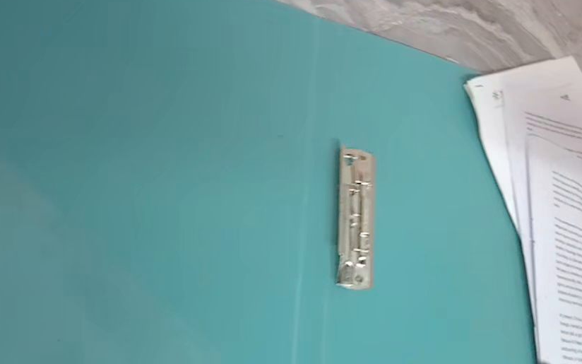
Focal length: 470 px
Query: Of the two, the surface at (x=489, y=239) and the surface at (x=167, y=305), which is closest to the camera?
Result: the surface at (x=167, y=305)
Query: Of the two, the surface at (x=474, y=343) and the surface at (x=516, y=112), which is closest to the camera?
Result: the surface at (x=474, y=343)
Query: Of the two, the surface at (x=316, y=324) and the surface at (x=516, y=61), which is closest to the camera?
Result: the surface at (x=316, y=324)
Query: Less than 16cm between the lens and the surface at (x=186, y=319)?
Result: no
